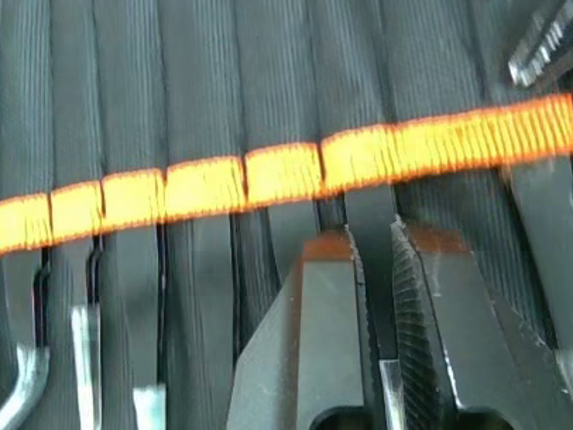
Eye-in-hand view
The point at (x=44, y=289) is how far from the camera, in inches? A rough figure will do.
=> 5
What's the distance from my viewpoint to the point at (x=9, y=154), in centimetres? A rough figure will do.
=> 13
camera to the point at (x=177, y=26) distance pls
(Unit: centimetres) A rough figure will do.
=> 12
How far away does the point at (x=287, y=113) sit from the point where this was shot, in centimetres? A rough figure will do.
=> 11
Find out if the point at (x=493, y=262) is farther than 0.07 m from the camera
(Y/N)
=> Y.
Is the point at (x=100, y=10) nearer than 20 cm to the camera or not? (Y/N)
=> Y.
